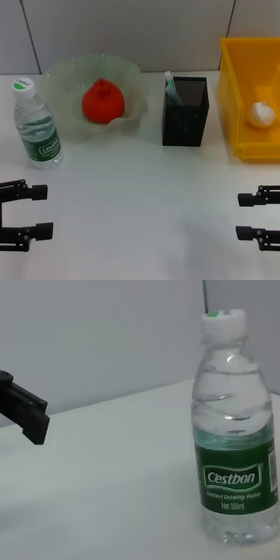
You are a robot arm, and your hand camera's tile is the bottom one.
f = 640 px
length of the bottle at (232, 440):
7in
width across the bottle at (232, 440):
2in
